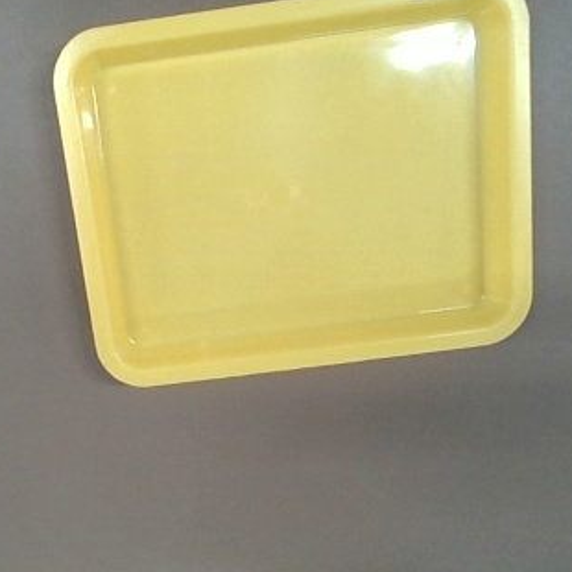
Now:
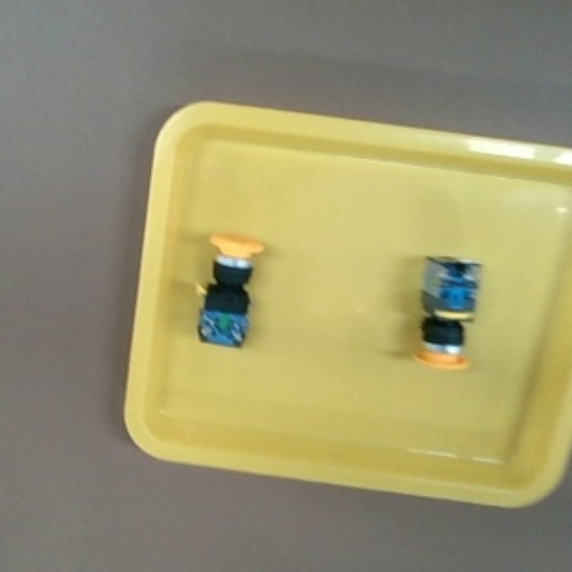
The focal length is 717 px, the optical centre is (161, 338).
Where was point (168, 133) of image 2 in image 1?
[62, 70]
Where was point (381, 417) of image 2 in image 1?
[344, 293]
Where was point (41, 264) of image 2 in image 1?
out of view
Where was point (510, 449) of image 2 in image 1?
[477, 290]
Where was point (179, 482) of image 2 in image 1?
[171, 408]
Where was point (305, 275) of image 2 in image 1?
[233, 174]
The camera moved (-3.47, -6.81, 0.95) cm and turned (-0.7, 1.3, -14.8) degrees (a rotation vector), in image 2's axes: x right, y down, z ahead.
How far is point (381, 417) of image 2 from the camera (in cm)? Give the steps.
Match in image 1: (344, 293)
Lens distortion: small
Without the rotation = (344, 293) rotated by (0.7, -1.3, 14.8) degrees = (334, 331)
Shift in y = 331 - 417 = -86 px
Pixels from centre = 331 - 338 = -7 px
Depth = (focal length · move down - pixels from centre · move ahead) / shift = (717 · (-6.81) - (-7) · 0.95) / (-86) = (-4882.77 - (-6.65)) / (-86) = -4876.12 / (-86) = 56.7 cm
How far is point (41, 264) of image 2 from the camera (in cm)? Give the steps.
Match in image 1: out of view, so can't triangulate
Depth ≈ 54.4 cm
